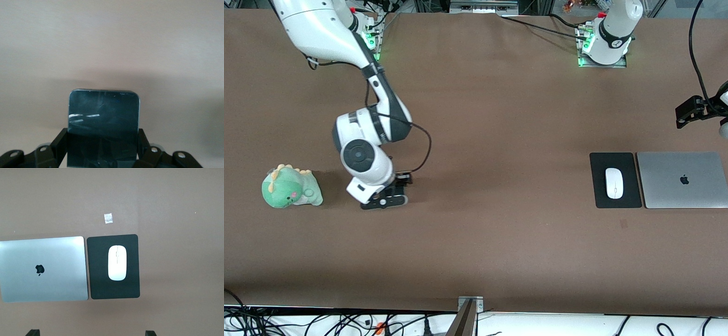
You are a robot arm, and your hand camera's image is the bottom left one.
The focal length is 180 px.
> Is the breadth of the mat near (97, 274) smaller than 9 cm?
No.
